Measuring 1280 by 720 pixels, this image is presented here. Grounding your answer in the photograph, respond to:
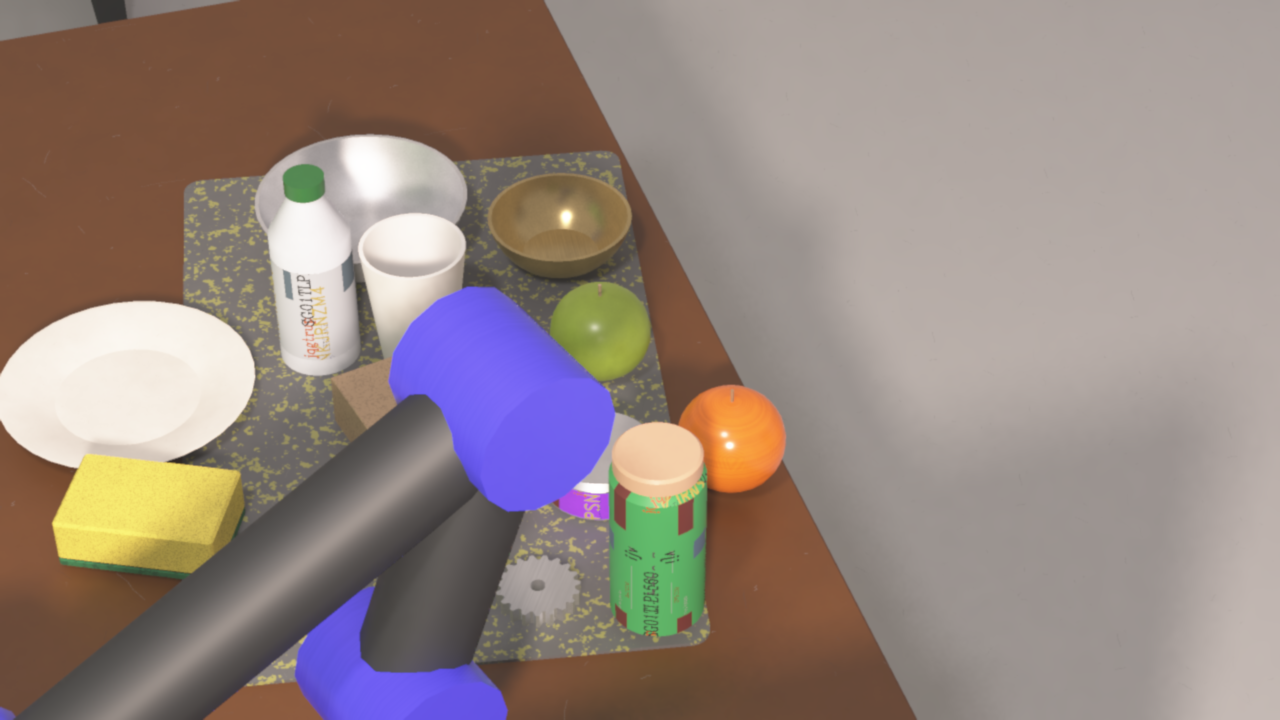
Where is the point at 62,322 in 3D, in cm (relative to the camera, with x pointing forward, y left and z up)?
(208.7, 43.8, 2.8)

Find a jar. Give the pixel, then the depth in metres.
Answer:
(657,529), 1.787 metres

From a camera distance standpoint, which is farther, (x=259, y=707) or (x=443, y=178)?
(x=443, y=178)

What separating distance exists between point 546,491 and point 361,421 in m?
0.486

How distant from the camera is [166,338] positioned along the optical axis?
82.10 inches

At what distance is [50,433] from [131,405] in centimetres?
6.5

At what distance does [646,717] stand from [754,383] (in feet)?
4.576

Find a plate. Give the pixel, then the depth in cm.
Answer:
[126, 383], 205.3 cm

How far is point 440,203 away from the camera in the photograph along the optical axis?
7.171 feet

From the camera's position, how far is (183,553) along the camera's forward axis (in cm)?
188.5

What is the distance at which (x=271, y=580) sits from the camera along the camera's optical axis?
1.477 meters

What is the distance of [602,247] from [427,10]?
38.6cm

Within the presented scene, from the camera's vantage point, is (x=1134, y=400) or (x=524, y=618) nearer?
(x=524, y=618)

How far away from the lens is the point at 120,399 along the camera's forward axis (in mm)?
2039

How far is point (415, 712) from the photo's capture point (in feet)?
5.054

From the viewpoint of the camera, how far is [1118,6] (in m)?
3.776

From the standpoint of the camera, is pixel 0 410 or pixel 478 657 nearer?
pixel 478 657

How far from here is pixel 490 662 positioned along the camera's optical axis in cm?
184.5

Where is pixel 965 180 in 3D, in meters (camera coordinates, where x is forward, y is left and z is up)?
(3.477, -0.411, 0.227)
